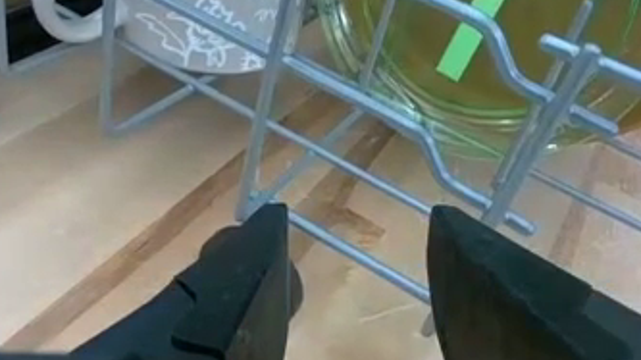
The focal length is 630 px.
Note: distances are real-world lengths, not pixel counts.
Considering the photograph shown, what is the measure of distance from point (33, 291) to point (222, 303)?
7.27 inches

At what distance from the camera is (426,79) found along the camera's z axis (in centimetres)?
31.9

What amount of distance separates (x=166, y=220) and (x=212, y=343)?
216mm

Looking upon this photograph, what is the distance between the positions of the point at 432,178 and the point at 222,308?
270 millimetres

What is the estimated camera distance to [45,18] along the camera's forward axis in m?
0.271

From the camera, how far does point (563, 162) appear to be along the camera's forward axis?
36.6 centimetres

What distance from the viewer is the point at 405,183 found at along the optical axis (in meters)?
0.320

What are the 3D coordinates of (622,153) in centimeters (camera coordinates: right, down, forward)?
(18.3, -1.7, 38.9)

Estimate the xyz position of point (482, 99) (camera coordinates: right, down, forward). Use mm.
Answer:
(80, -41, 313)

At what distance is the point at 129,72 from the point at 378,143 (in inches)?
5.71

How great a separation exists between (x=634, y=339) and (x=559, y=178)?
30.8 cm

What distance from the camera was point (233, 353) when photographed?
0.210 ft

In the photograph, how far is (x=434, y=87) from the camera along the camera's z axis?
1.050 feet

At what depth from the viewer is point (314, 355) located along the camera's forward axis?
0.236 m

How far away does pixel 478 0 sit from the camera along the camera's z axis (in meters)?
0.295

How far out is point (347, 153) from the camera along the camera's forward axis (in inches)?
12.85

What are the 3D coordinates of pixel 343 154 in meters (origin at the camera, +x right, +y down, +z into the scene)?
(0.011, -0.013, 0.324)

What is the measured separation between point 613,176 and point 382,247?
167 millimetres
